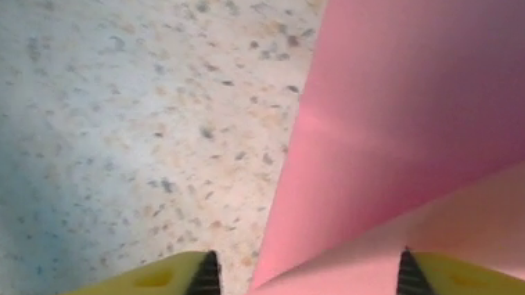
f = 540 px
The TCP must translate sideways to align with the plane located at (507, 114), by 4 cm right.
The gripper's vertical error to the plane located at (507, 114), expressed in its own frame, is 2 cm up.
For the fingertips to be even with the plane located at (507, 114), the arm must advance 2 cm.
